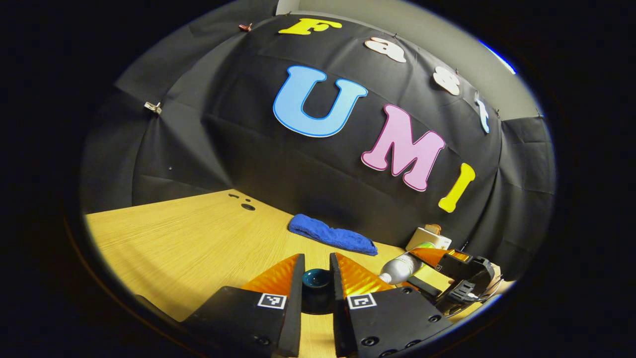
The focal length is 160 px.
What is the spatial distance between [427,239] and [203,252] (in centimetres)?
87.7

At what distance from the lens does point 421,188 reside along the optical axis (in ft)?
2.208

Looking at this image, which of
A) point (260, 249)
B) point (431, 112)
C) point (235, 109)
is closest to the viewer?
point (260, 249)

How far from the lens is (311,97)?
585 mm

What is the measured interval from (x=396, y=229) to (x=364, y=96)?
737 mm

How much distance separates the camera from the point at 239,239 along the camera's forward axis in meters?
0.323

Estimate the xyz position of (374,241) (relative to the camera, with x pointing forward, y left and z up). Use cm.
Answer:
(73.3, -26.7, -33.8)

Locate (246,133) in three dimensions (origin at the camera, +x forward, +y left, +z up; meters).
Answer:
(0.599, 0.318, 0.240)

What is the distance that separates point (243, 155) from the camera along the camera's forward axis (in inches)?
24.90

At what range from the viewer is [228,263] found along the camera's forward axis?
21.7 centimetres

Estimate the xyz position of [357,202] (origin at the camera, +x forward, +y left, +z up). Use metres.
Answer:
(0.682, -0.158, -0.097)

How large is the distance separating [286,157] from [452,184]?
0.889 m

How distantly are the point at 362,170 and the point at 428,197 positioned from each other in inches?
15.92

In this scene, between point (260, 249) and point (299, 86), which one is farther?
point (299, 86)

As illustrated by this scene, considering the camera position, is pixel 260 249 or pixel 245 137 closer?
pixel 260 249

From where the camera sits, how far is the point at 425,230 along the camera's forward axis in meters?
0.695

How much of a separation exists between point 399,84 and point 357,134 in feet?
1.376

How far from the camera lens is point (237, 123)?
0.578m

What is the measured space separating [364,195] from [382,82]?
628 millimetres

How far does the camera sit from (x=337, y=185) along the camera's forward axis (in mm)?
666

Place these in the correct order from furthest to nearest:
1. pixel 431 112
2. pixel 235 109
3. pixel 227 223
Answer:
pixel 431 112 > pixel 235 109 > pixel 227 223

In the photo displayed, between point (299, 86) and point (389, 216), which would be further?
point (389, 216)

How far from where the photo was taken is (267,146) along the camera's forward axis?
63.0 centimetres
